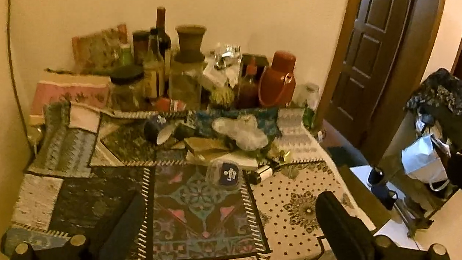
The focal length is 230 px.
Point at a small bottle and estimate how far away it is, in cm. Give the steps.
Pixel: (248, 86)
Opposite edges: (246, 108), (248, 64)
Span in the image = √((248 - 246)² + (108 - 64)²) = 44 px
Real span ≈ 12.8 cm
Depth = focal length × real span / span in the image = 230 × 12.8 / 44 = 66.9 cm
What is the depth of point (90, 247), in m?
0.07
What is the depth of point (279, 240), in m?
0.36
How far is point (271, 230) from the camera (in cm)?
37.8
